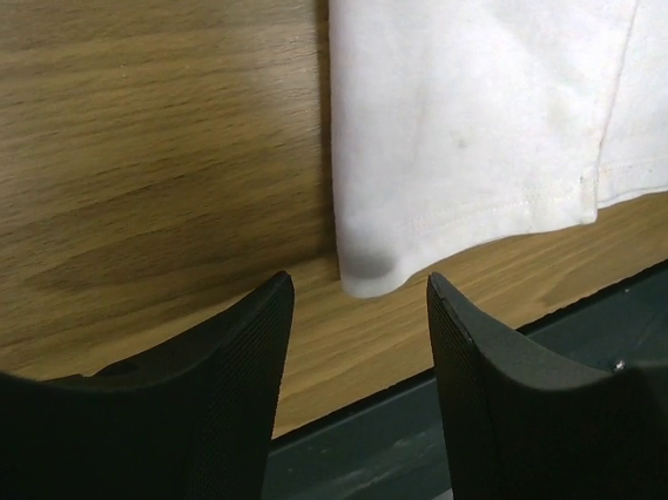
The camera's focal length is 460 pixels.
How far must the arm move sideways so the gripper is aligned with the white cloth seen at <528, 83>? right: 0.059 m
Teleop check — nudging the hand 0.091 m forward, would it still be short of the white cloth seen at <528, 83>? nope
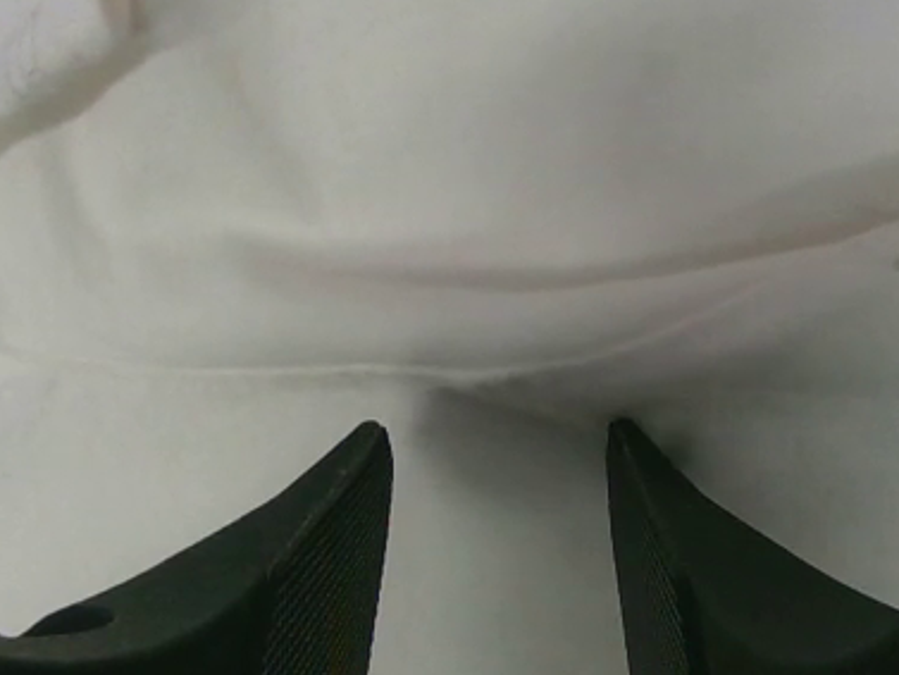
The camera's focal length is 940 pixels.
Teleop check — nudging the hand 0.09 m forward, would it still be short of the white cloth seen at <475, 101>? nope
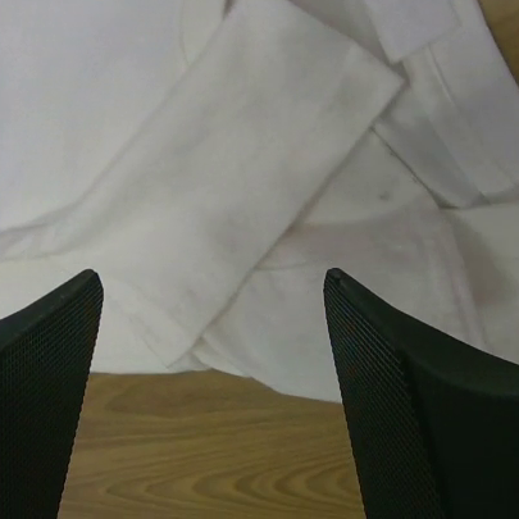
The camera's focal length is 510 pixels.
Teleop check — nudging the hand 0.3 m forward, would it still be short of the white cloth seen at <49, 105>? nope
